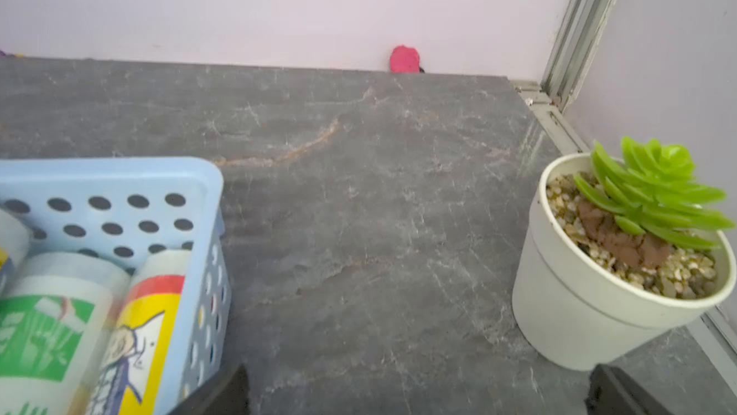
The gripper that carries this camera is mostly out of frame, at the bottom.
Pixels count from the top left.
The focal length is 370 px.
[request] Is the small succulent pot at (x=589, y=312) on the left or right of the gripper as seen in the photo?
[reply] Looks like right.
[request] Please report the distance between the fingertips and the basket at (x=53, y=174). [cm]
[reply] I'd put it at 17.4cm.
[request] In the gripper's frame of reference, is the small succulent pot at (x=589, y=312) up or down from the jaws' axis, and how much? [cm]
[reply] You'd move 3.8cm down.
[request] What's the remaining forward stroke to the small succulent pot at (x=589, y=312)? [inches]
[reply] About 2.6in, forward only.
